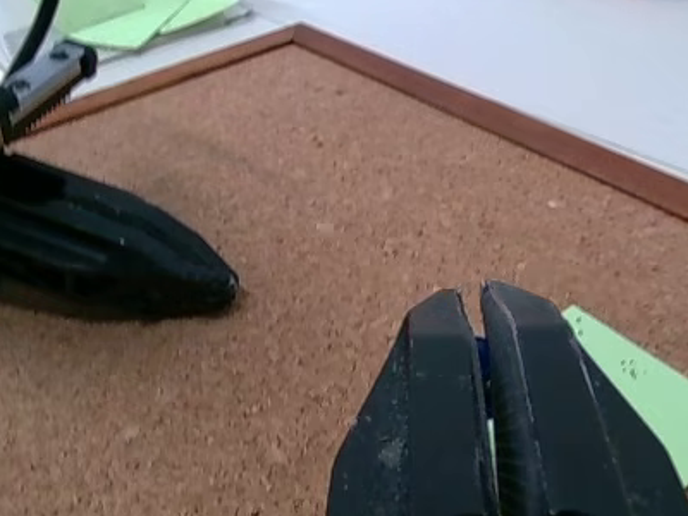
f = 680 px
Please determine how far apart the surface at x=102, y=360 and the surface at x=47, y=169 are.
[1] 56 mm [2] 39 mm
[1]
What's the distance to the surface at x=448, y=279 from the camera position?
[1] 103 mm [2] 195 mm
[2]
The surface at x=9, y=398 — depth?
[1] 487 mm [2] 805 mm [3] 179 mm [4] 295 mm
[3]
